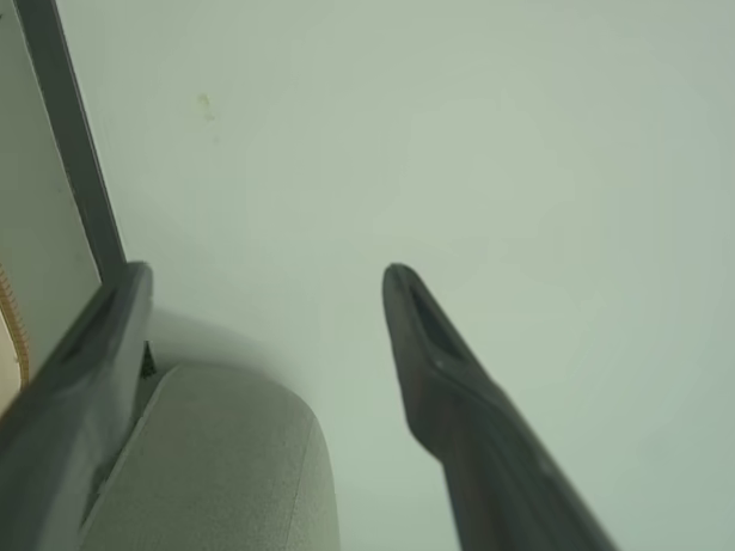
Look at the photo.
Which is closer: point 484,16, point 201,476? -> point 484,16
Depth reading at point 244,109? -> about 23.7 in
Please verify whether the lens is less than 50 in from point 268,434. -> yes
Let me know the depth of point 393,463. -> about 33.5 in
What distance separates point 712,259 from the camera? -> about 25.6 in
